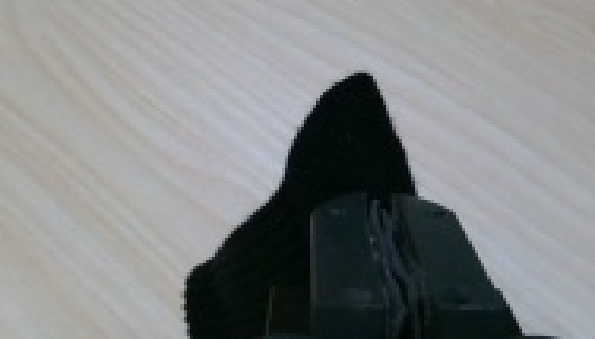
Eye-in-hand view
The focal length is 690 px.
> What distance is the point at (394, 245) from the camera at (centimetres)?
The point at (394, 245) sits about 10.2 cm away.
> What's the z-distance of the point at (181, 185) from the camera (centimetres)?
30.1 cm or so.
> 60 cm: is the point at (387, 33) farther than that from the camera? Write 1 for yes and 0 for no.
0
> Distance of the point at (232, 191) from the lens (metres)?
Its depth is about 0.298 m.
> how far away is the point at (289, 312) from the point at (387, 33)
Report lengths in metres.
0.263 m
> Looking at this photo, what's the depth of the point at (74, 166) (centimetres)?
31.0 cm from the camera.
